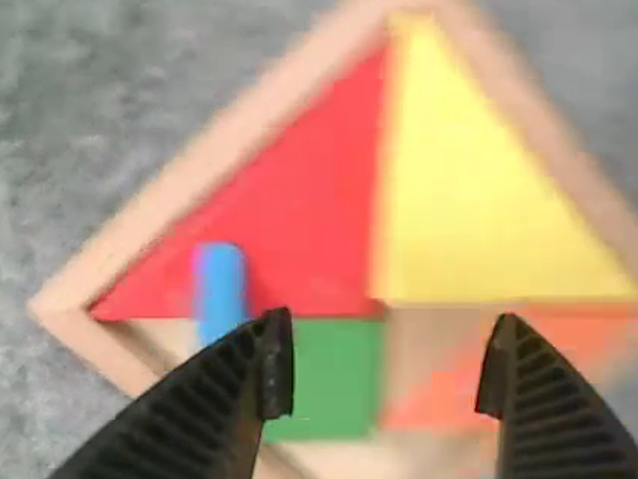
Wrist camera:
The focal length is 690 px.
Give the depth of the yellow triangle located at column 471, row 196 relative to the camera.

164 mm

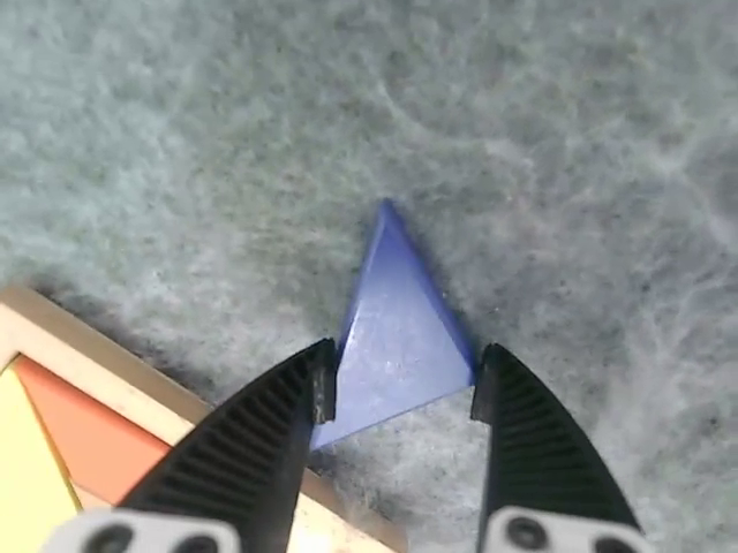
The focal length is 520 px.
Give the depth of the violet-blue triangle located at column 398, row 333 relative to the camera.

115 mm

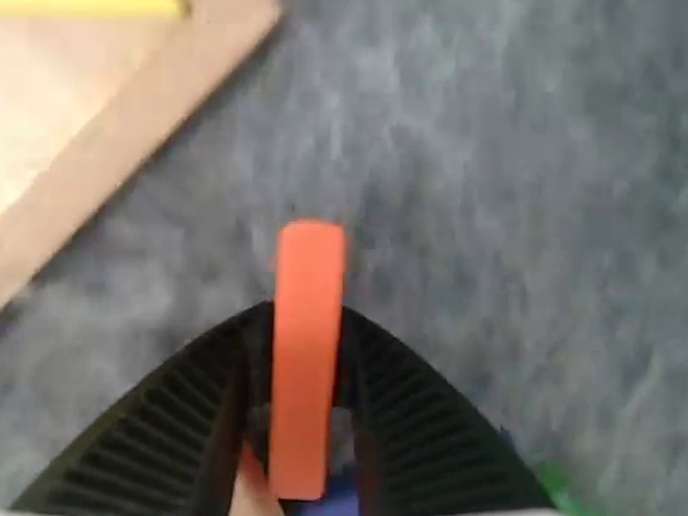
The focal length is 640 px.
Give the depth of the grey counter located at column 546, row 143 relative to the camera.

118 mm

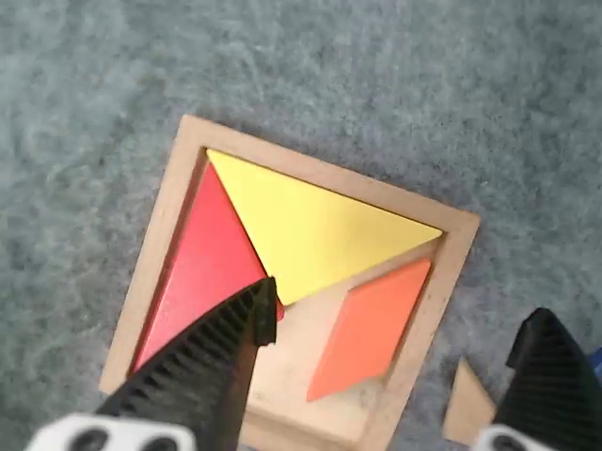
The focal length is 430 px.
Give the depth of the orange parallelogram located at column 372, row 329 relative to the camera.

172 mm

